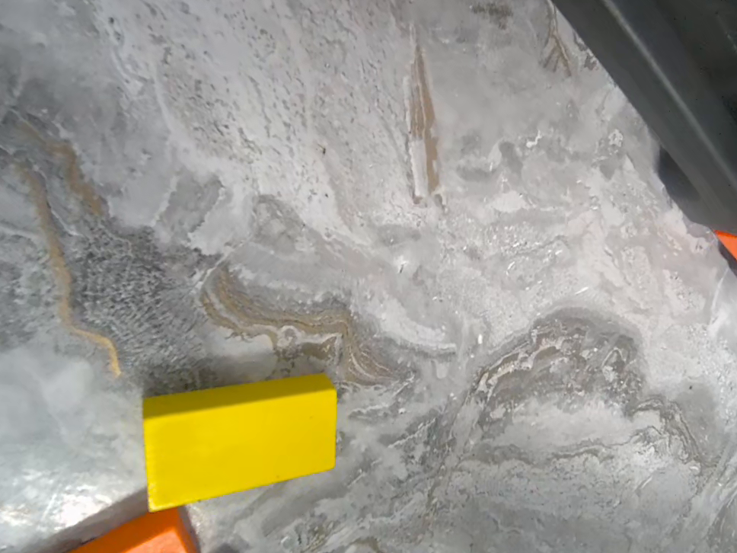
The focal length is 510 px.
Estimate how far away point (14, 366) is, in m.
0.144
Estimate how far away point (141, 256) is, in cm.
15.4
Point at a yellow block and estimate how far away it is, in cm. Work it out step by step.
Pixel: (243, 436)
Edges: (145, 454), (335, 428)
Size in pixels = √((335 - 145)² + (454 - 428)²) = 192 px
Physical size ≈ 5.8 cm
Depth = focal length × physical size / size in pixels = 510 × 5.8 / 192 = 15.4 cm
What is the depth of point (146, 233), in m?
0.153
